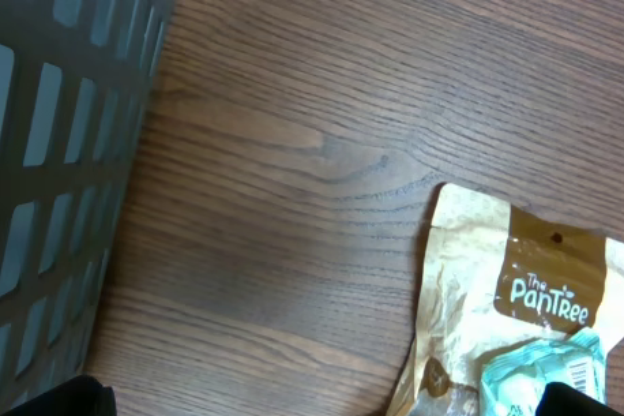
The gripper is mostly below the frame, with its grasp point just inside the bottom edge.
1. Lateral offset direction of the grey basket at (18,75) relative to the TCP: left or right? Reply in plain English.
Going by the photo, left.
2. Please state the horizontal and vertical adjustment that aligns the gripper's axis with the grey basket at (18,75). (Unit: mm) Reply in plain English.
Move 73 mm left and 62 mm up.
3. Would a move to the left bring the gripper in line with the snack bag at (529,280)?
no
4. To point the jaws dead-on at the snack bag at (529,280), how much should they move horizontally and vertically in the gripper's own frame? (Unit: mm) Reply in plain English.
The gripper should go 120 mm right and 55 mm down.
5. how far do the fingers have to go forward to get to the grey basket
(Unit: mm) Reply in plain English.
Around 45 mm to go.
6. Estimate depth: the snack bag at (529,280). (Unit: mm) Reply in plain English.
Approximately 250 mm.
